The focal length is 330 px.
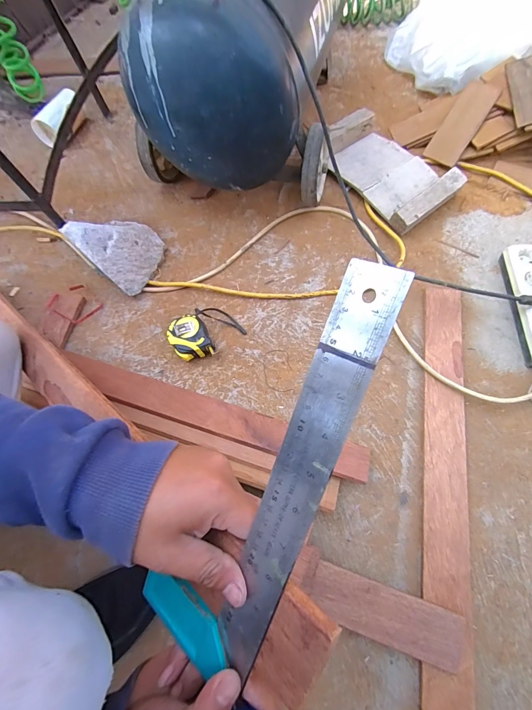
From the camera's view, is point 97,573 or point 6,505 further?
point 97,573

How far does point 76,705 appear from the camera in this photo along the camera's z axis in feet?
0.576

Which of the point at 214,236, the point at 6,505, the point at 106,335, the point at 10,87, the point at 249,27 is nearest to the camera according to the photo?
the point at 6,505

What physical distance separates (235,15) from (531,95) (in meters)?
0.683

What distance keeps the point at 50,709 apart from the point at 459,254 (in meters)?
0.807

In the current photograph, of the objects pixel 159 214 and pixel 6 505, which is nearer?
pixel 6 505

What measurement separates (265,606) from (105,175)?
95.2cm

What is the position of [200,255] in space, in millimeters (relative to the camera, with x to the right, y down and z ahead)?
(-135, -210, 722)

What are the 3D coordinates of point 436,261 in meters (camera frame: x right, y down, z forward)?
(0.357, -0.192, 0.657)

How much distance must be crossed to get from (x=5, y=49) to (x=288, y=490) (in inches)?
46.46

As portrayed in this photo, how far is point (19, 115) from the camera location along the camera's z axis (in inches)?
37.30

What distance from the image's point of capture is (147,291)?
68.9 cm

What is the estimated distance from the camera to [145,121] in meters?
0.599

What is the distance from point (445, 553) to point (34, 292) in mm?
884

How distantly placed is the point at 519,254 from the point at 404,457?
46.0 centimetres

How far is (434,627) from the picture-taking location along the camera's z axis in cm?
39.9

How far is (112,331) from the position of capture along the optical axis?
0.665 metres

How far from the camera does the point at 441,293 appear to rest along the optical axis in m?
0.614

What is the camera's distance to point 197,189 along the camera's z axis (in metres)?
0.783

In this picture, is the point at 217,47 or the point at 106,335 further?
the point at 106,335

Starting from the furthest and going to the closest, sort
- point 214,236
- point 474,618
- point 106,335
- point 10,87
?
point 10,87, point 214,236, point 106,335, point 474,618

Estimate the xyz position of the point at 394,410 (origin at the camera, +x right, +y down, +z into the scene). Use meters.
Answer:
(0.225, 0.098, 0.544)

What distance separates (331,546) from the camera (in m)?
0.472
